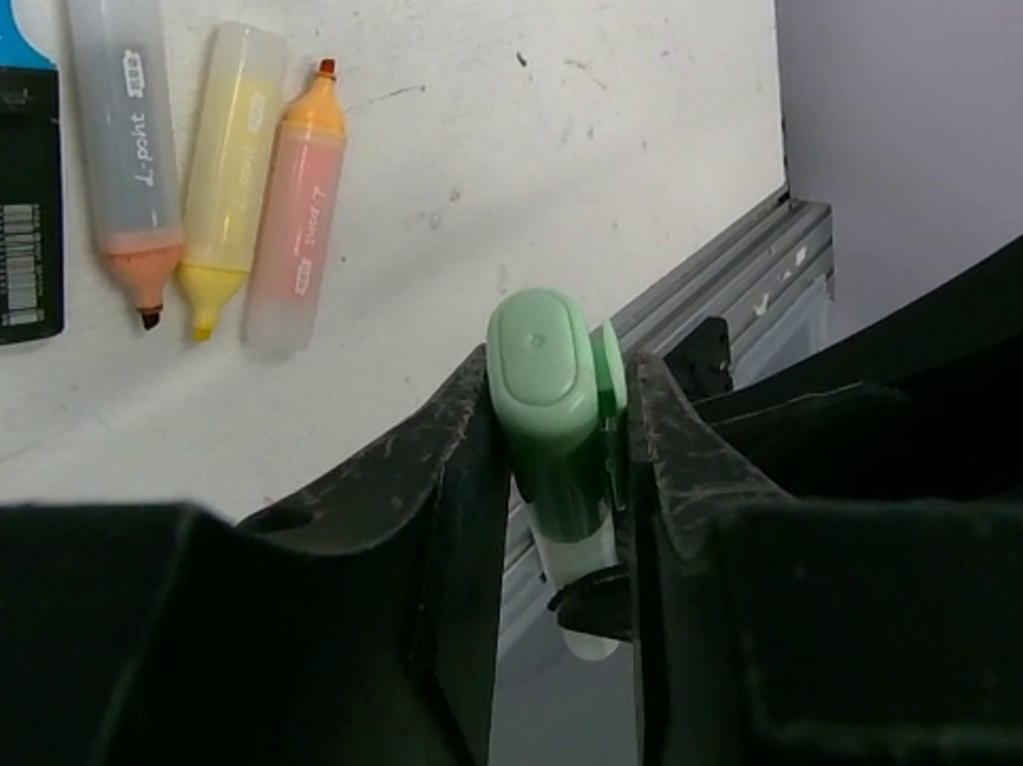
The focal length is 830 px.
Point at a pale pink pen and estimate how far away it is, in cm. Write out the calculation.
Position in the image: (310, 149)
Edge pixels: (274, 351), (325, 60)
Span in the image = √((325 − 274)² + (351 − 60)²) = 295 px
Physical span ≈ 10.4 cm
Distance = focal length × physical span / span in the image = 830 × 10.4 / 295 = 29.3 cm
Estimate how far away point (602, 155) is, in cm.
44.4
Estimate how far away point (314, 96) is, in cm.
28.8
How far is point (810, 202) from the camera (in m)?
0.703
